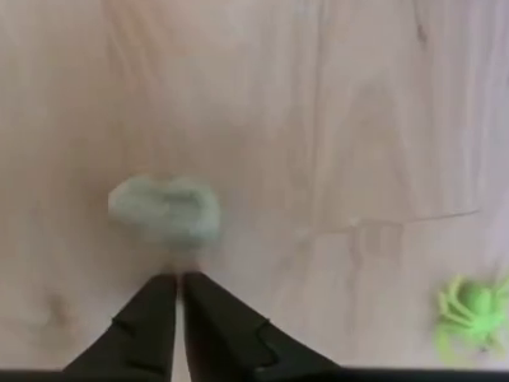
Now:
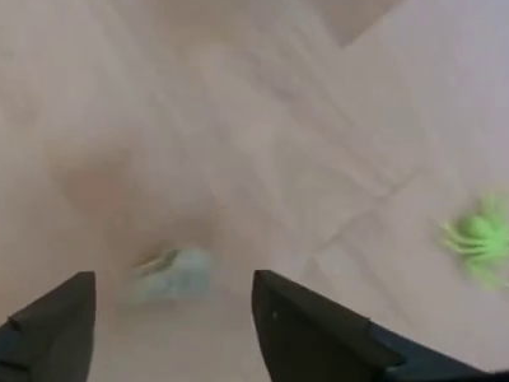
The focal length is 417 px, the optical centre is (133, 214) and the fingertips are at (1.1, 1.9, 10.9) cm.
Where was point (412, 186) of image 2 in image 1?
[456, 223]
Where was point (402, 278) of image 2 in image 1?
[376, 306]
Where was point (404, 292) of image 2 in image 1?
[367, 320]
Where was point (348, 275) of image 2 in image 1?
[332, 275]
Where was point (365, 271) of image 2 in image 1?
[350, 281]
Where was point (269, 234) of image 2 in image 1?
[288, 191]
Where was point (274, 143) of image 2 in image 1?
[368, 85]
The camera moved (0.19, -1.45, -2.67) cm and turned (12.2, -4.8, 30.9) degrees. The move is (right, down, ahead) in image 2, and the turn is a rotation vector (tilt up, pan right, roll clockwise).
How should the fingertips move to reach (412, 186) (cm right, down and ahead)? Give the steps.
Match in image 1: (456, 223)
Lens distortion: small
Corrected for the turn = (456, 223) rotated by (-12.2, 4.8, -30.9) degrees = (487, 125)
Parallax in x = 487 − 412 = 75 px
Pixels from centre = 487 − 133 = 354 px
Depth = (focal length × move right − pixels from centre × move ahead) ÷ parallax = (417 × 0.19 − 354 × (-2.67)) ÷ 75 = (79.23 − (-945.18)) ÷ 75 = 1024.41 ÷ 75 = 13.7 cm
Right of the camera = (x − centre x) × depth ÷ focal length = (412 − 133) × 13.7 ÷ 417 = 9.2 cm
Down from the camera = (y − centre y) × depth ÷ focal length = (186 − 214) × 13.7 ÷ 417 = -0.9 cm
From the fingertips = (right, down, depth) − fingertips = (9.2, -0.9, 13.7) − (1.1, 1.9, 10.9) = (8.1, -2.8, 2.8) cm
Between the fingers? no
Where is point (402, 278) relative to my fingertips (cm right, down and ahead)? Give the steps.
Match in image 1: (376, 306)
Lens distortion: small
Corrected for the turn = (376, 306) rotated by (-12.2, 4.8, -30.9) degrees = (473, 242)
Parallax in x = 473 − 402 = 71 px
Pixels from centre = 473 − 133 = 340 px
Depth = (focal length × move right − pixels from centre × move ahead) ÷ parallax = (417 × 0.19 − 340 × (-2.67)) ÷ 71 = (79.23 − (-907.8)) ÷ 71 = 987.03 ÷ 71 = 13.9 cm
Right of the camera = (x − centre x) × depth ÷ focal length = (402 − 133) × 13.9 ÷ 417 = 9.0 cm
Down from the camera = (y − centre y) × depth ÷ focal length = (278 − 214) × 13.9 ÷ 417 = 2.1 cm
From the fingertips = (right, down, depth) − fingertips = (9.0, 2.1, 13.9) − (1.1, 1.9, 10.9) = (7.9, 0.2, 3.0) cm
Between the fingers? no
